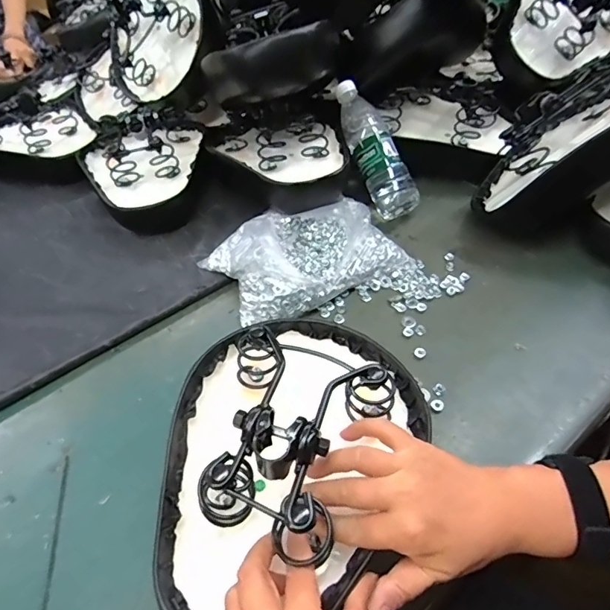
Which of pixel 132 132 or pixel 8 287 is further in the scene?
pixel 132 132

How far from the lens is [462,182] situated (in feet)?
2.421

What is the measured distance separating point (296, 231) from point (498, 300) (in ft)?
0.942

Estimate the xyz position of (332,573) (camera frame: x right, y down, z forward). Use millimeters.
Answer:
(20, 198, 340)

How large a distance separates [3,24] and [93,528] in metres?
1.426

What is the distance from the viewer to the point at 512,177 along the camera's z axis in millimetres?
650

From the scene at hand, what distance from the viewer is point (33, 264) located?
64.3 cm

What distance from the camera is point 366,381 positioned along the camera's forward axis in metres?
0.374

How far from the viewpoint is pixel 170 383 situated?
52.1 centimetres

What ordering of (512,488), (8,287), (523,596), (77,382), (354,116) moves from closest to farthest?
(512,488) < (523,596) < (77,382) < (8,287) < (354,116)

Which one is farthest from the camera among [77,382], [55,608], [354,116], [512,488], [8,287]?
[354,116]

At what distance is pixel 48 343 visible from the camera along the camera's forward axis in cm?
55.3

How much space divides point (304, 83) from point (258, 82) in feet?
0.266

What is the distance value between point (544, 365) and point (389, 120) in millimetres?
469

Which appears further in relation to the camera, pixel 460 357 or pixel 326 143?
pixel 326 143

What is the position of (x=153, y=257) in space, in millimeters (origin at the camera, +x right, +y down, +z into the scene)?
(-225, -71, 655)

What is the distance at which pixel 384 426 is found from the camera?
0.367 m

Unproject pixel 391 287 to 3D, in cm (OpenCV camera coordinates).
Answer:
(11.4, -2.4, 60.0)

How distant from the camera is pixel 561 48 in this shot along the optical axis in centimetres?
72.5

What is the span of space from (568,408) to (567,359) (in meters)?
0.063

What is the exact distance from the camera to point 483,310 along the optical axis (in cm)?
56.2

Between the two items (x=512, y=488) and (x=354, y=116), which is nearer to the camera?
(x=512, y=488)

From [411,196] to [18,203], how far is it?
673 millimetres
